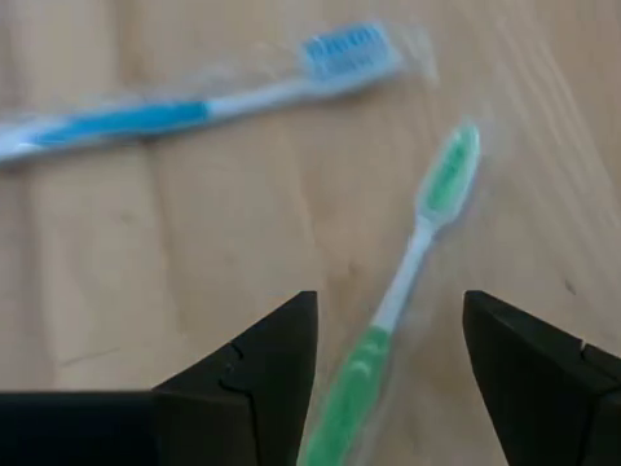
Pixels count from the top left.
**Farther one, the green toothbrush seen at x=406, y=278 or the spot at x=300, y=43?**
The spot at x=300, y=43 is deeper.

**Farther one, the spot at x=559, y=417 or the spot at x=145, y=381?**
The spot at x=145, y=381 is deeper.

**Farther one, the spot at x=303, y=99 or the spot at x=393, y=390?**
The spot at x=303, y=99 is deeper.

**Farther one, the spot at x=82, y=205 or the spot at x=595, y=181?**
The spot at x=82, y=205 is deeper.

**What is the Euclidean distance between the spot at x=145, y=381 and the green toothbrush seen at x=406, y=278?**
About 0.089 meters.

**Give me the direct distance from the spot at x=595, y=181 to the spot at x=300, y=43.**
Just about 0.110 meters.

